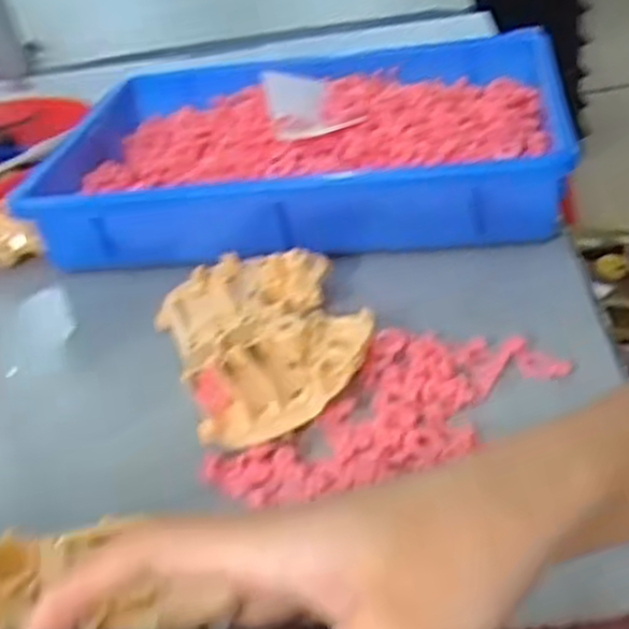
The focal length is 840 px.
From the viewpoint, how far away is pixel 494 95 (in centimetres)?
62.6

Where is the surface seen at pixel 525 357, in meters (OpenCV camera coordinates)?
(0.109, 0.022, 0.436)

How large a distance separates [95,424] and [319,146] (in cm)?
24.5

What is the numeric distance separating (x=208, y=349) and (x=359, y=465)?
125 millimetres

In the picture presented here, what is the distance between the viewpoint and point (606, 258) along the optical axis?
132.7 cm

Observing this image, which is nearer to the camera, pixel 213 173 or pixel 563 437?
pixel 563 437

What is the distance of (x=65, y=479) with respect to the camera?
0.451 m

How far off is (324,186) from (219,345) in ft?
0.395

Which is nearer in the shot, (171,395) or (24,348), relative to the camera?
(171,395)

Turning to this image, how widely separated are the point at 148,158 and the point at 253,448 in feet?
1.162

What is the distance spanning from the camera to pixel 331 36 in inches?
39.65

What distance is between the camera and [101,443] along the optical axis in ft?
1.526

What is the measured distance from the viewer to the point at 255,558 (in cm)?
23.2

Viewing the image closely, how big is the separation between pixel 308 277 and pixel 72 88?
2.339 feet

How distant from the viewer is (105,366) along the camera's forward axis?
51.4 cm

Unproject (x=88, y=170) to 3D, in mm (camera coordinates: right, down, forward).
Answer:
(-178, -114, 662)

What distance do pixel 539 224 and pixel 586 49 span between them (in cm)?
217.3

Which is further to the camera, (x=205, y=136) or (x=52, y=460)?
(x=205, y=136)

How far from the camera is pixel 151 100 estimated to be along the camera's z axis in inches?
28.62

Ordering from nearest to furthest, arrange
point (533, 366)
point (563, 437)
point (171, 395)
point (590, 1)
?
point (563, 437), point (533, 366), point (171, 395), point (590, 1)

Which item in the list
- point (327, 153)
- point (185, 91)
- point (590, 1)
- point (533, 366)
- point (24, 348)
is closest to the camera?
point (533, 366)

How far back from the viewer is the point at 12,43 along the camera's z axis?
1.140 metres

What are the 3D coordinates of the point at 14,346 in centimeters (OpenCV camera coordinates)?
(-18.8, 2.0, 53.4)
